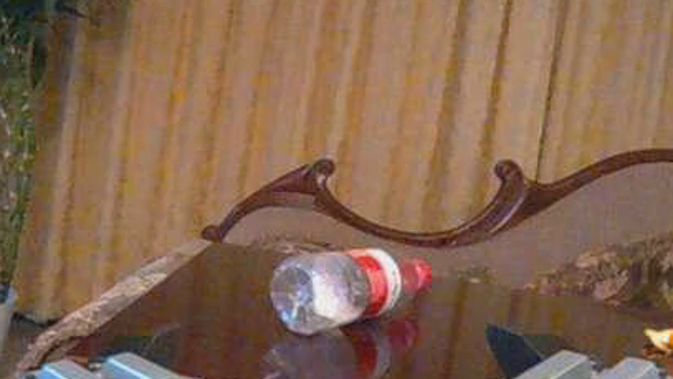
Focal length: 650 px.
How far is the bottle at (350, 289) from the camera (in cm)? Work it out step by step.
Real size ≈ 5.9 cm
Edge pixels: (347, 252), (353, 321)
Size in pixels = sqrt((353 - 347)^2 + (321 - 252)^2) = 69 px
Depth = focal length * real size / size in pixels = 650 * 5.9 / 69 = 55.6 cm
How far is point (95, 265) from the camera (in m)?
2.56
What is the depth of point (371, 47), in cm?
246.1
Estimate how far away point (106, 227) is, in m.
2.52
